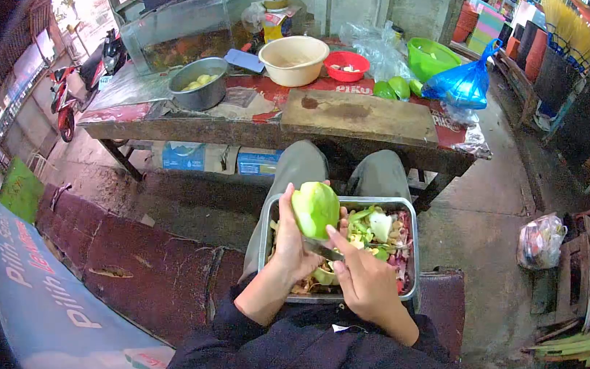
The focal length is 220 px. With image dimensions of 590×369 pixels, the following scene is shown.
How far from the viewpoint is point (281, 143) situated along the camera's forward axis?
70.7 centimetres

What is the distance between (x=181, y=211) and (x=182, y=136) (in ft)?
1.740

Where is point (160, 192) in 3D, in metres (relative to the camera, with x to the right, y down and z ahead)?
(-0.845, 0.049, 1.219)

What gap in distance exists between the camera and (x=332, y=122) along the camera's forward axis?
538 millimetres

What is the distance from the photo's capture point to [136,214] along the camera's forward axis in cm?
122.3

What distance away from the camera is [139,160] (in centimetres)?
138.0

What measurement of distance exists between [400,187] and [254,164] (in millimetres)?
733

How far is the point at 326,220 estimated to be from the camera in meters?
0.308

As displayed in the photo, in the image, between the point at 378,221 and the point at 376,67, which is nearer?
the point at 378,221

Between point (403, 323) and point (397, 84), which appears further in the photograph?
point (397, 84)

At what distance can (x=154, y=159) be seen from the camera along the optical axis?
47.39 inches

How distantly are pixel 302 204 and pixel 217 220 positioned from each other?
0.829 m

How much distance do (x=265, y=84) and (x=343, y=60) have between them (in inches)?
11.10

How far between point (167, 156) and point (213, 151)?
348 millimetres

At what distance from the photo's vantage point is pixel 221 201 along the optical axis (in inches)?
41.95

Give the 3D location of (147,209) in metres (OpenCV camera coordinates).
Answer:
(-0.965, 0.158, 1.224)

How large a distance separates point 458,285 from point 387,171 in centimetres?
42.9

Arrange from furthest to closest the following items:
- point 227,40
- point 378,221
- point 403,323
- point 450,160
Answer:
point 227,40 > point 450,160 > point 378,221 > point 403,323

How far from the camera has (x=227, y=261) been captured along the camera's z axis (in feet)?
2.071

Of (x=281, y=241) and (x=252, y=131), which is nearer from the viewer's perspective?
(x=281, y=241)

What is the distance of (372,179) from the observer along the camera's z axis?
20.17 inches

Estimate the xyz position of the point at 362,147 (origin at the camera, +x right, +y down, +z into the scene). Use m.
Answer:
(0.198, -0.110, 0.633)

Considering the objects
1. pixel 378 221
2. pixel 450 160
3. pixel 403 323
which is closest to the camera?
pixel 403 323
